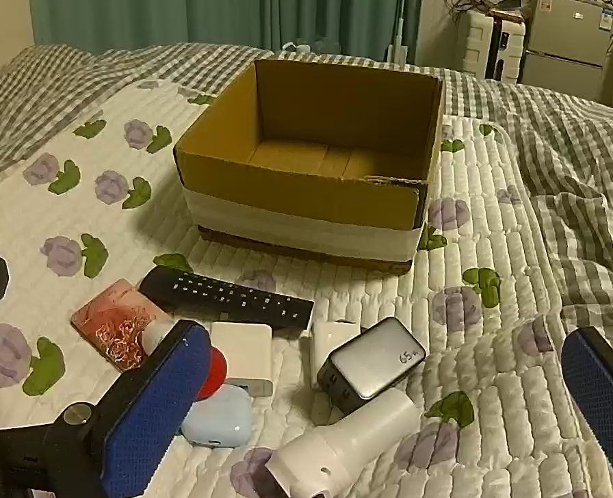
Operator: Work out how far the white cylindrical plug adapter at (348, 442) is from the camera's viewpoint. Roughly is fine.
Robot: ~228 mm
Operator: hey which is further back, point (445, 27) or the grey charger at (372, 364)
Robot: point (445, 27)
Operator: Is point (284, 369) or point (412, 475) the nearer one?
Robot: point (412, 475)
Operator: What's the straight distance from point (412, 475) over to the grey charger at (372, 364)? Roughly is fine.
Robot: ~88 mm
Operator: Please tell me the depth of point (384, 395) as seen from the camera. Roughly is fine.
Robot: ~256 mm
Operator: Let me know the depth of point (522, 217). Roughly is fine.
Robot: ~368 mm
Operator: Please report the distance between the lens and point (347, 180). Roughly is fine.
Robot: ~309 mm
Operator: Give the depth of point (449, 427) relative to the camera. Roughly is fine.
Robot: ~226 mm
